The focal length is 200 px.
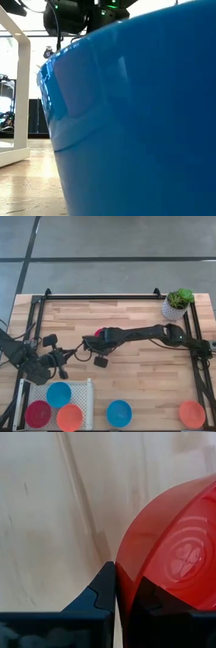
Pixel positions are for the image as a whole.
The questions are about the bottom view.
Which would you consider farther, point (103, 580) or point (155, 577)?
point (155, 577)

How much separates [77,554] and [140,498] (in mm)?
70

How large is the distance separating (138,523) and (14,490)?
0.336 feet

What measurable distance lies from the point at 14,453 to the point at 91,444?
0.059 m

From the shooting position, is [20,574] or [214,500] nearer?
[214,500]

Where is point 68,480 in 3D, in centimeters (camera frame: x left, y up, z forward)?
(3.1, 4.7, 15.2)

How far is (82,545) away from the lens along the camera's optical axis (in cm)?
16.0

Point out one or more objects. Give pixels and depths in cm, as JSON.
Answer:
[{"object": "red mini bowl", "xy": [198, 546], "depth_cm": 13.5}]

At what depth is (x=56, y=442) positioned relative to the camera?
0.147m

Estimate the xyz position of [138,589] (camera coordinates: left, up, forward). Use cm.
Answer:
(-1.1, -1.9, 7.4)

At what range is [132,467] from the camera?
0.158 metres

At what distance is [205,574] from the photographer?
14.1 centimetres

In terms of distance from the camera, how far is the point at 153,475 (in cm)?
16.2

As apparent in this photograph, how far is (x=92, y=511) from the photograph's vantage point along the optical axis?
0.157 m

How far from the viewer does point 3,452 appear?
0.142m

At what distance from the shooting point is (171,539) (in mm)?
128

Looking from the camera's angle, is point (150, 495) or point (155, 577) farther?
point (150, 495)

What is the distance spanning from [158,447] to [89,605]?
146 mm
